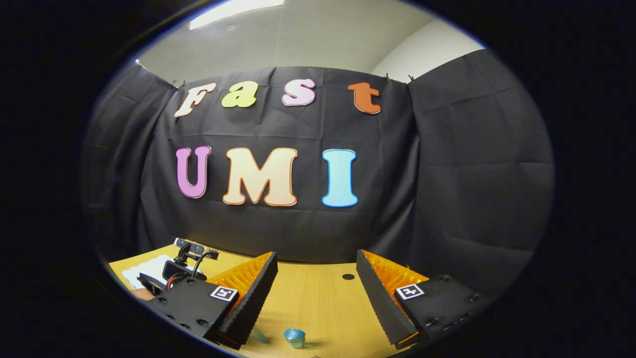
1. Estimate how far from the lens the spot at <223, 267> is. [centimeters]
55.9 centimeters
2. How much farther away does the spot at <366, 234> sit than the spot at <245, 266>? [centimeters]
66.5 centimeters
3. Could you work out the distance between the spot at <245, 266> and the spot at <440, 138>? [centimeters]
94.1 centimeters
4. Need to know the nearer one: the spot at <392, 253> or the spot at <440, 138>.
the spot at <440, 138>
